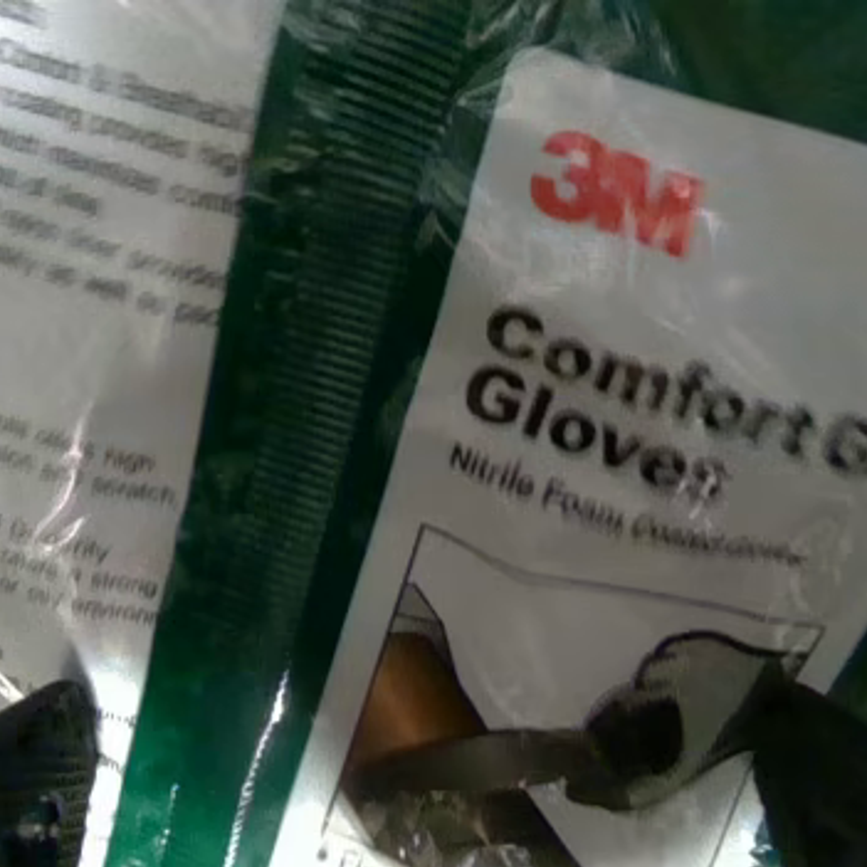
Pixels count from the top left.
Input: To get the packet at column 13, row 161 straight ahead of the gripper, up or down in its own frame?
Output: Up
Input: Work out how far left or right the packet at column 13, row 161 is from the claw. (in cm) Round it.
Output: Left 4 centimetres
